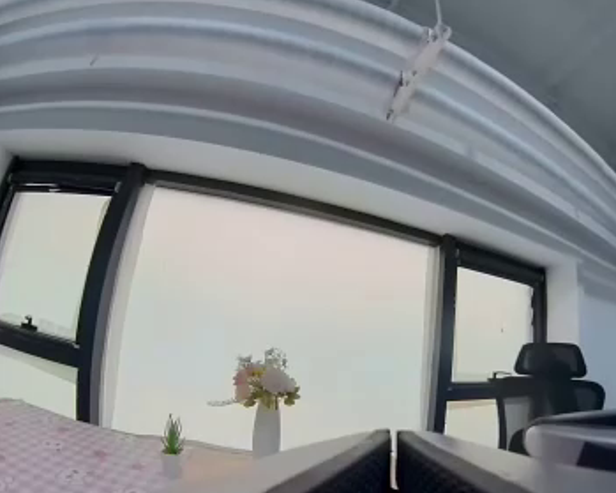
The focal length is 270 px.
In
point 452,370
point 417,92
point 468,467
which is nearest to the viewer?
point 468,467

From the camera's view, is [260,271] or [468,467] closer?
[468,467]

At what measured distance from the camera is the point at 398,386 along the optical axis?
1.200 m

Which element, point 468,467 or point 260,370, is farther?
point 260,370

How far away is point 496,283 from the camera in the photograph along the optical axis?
144.1 centimetres

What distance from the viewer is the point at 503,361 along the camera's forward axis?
1.282 metres

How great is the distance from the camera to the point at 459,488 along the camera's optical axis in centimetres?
4.8

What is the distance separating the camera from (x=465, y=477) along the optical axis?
0.048m

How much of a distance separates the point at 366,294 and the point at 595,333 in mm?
1792

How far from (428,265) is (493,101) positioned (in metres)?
0.932

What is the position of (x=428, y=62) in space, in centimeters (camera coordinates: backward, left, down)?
(-75.6, -34.2, -62.1)

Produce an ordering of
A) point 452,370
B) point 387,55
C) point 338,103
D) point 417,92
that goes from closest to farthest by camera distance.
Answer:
point 387,55, point 417,92, point 338,103, point 452,370

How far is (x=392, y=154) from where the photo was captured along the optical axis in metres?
1.210

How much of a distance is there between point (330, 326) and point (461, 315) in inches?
31.06

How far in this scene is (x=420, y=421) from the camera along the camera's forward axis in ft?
3.711

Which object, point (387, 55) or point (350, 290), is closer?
point (387, 55)

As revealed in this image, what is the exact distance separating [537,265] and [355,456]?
212.2 centimetres

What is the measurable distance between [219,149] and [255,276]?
0.576 metres

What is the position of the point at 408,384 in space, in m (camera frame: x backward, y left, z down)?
(-1.207, -0.503, 0.726)

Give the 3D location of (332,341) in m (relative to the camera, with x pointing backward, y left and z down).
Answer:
(-1.247, -0.106, 0.460)

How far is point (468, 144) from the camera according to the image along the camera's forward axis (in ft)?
3.355

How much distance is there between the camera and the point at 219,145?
3.642ft

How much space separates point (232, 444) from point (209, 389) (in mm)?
272
